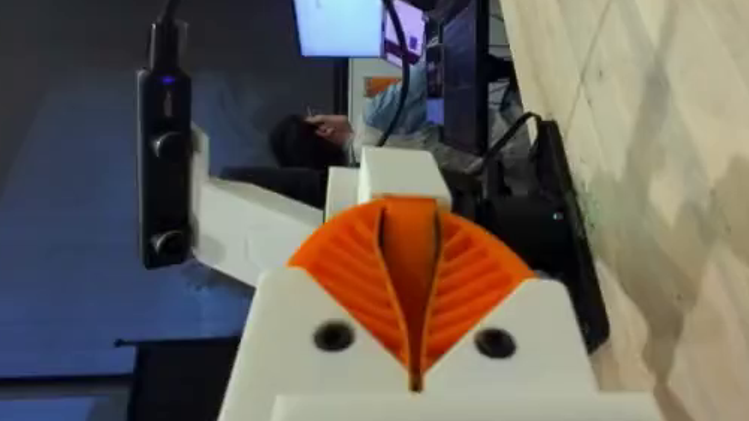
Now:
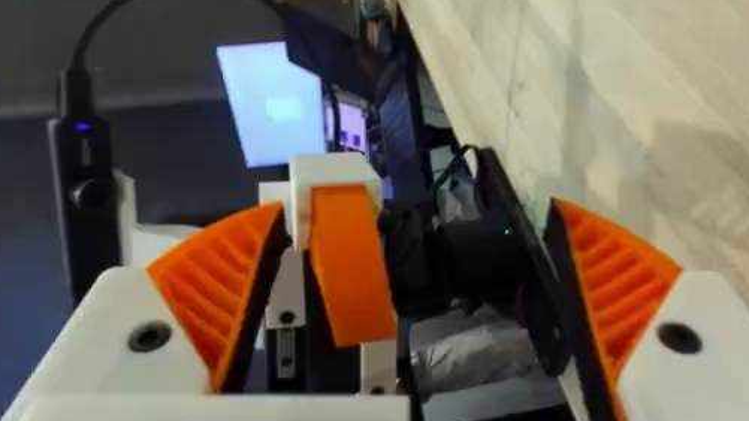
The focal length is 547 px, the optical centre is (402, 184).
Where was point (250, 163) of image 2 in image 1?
[306, 51]
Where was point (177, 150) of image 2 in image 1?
[234, 26]
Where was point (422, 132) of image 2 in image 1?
[483, 63]
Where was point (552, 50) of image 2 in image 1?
[640, 49]
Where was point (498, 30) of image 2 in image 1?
[586, 2]
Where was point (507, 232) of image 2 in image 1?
[556, 217]
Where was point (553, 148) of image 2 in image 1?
[620, 148]
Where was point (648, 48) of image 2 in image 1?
[744, 95]
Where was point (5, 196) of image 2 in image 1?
[69, 52]
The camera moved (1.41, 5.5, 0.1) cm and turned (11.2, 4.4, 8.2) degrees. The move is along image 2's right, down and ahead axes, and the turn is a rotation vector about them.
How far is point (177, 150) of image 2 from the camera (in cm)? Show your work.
In image 1: (234, 26)
Lens distortion: small
Corrected for the turn = (234, 26) rotated by (-11.2, -4.4, -8.2) degrees = (180, 162)
Shift in y = 162 - 150 = 12 px
Pixels from centre = 162 - 184 = -22 px
Depth = (focal length * move down - pixels from centre * move ahead) / shift = (547 * 5.5 - (-22) * 0.1) / 12 = (3008.5 - (-2.2)) / 12 = 3010.7 / 12 = 250.9 cm
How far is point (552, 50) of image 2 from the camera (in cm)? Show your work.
In image 1: (640, 49)
Lens distortion: small
Corrected for the turn = (640, 49) rotated by (-11.2, -4.4, -8.2) degrees = (572, 133)
Shift in y = 133 - 50 = 83 px
Pixels from centre = 133 - 184 = -51 px
Depth = (focal length * move down - pixels from centre * move ahead) / shift = (547 * 5.5 - (-51) * 0.1) / 83 = (3008.5 - (-5.1)) / 83 = 3013.6 / 83 = 36.3 cm
